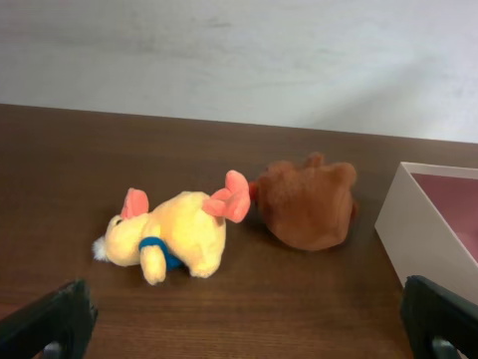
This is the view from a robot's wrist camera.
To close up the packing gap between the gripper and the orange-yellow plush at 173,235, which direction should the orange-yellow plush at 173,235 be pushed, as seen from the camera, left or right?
Right.
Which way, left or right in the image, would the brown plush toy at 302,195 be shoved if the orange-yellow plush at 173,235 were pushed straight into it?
Right.
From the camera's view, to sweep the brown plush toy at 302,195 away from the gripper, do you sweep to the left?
No.
